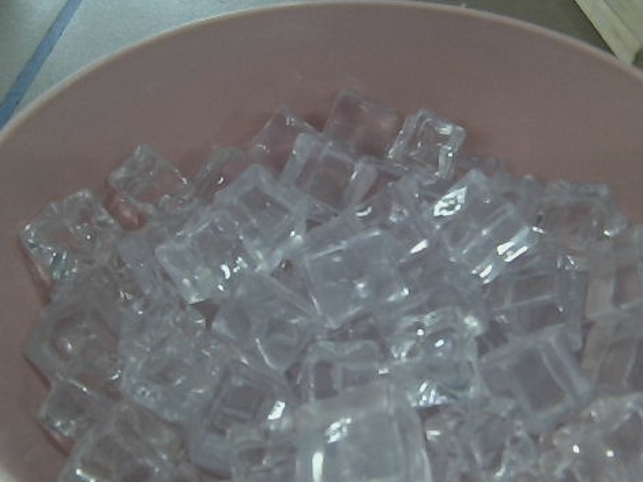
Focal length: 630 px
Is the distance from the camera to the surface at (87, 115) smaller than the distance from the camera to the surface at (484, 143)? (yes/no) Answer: Yes.
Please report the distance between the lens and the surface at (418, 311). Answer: Roughly 18 centimetres.
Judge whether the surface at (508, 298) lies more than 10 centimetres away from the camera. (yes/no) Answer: Yes.
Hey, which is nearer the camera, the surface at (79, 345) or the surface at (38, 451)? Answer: The surface at (38, 451).
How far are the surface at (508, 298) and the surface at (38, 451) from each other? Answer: Roughly 13 centimetres.
